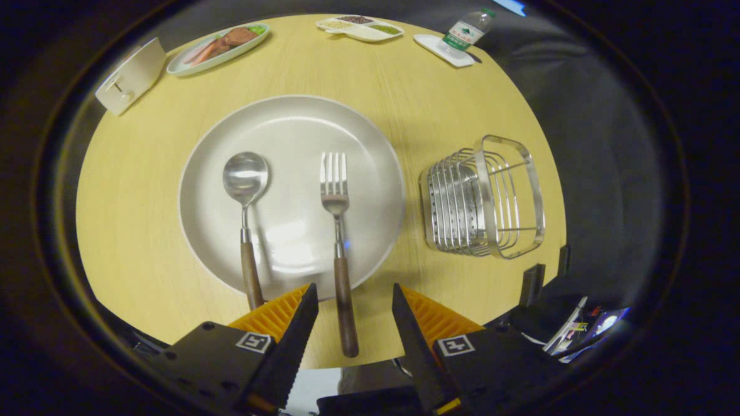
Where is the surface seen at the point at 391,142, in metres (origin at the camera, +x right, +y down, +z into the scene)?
(0.024, -0.085, 0.221)

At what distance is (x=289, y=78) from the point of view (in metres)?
0.21

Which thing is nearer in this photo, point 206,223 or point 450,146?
point 206,223

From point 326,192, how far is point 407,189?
0.278 feet

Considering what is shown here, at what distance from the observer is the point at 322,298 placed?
0.15 metres

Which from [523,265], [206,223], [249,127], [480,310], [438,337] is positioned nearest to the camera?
[438,337]

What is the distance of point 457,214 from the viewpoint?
0.16m

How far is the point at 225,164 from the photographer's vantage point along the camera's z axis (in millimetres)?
162

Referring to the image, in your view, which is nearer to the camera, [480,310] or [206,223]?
[206,223]

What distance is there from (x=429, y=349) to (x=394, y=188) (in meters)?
0.15

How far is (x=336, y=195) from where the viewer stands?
0.19m

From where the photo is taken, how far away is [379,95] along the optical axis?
0.766ft

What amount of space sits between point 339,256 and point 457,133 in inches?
9.39

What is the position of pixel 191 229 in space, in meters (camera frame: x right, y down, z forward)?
(-0.155, 0.021, 0.128)

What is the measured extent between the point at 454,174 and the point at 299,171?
0.470 feet

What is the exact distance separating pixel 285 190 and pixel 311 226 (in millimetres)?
45

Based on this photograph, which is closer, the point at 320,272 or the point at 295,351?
the point at 295,351

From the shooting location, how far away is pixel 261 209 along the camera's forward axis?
0.560 feet

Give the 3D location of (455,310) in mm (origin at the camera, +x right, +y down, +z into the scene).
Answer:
(107, 145, 208)

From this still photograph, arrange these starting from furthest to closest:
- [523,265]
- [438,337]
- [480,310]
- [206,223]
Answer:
1. [523,265]
2. [480,310]
3. [206,223]
4. [438,337]

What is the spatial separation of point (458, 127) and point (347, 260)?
252mm

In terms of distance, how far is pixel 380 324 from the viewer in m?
0.18

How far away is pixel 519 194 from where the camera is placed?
0.27 metres
